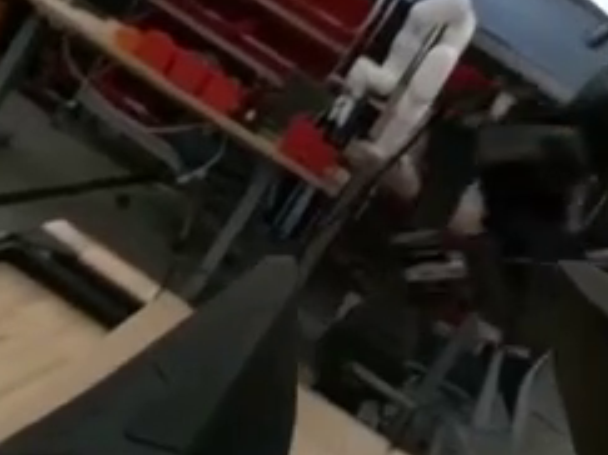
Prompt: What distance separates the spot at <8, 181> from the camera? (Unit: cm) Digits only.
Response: 342.3

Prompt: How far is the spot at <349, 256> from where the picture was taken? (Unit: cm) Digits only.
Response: 329.3

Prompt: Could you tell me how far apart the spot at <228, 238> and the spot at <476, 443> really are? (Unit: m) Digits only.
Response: 1.341

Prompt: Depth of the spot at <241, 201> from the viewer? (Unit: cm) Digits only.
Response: 359.7

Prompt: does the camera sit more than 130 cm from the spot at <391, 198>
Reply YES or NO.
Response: YES.

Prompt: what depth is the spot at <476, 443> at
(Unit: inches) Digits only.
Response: 126.1

